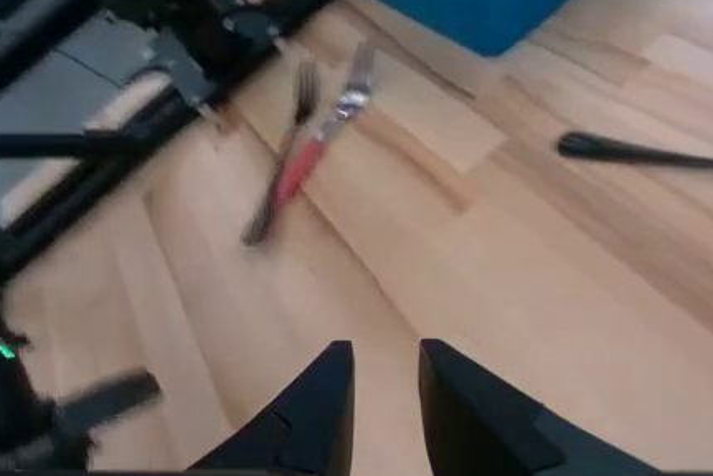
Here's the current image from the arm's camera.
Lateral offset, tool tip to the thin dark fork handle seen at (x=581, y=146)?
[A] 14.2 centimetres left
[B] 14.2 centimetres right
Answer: B
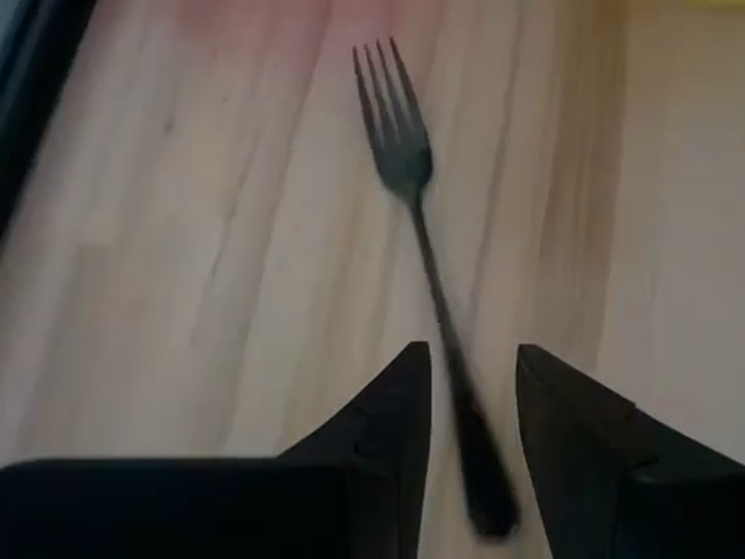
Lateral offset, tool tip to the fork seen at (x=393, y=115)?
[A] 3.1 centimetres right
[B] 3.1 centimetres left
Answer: B
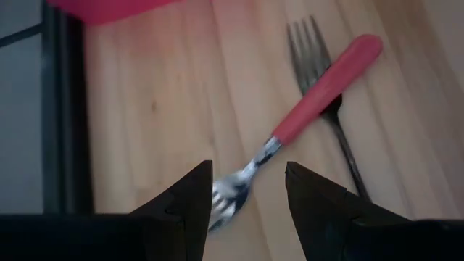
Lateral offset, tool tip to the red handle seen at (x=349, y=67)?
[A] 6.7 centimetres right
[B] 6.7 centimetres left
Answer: A
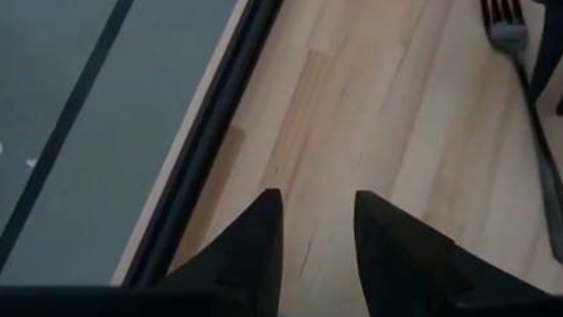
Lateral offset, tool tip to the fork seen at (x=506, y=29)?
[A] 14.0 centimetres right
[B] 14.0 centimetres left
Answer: A
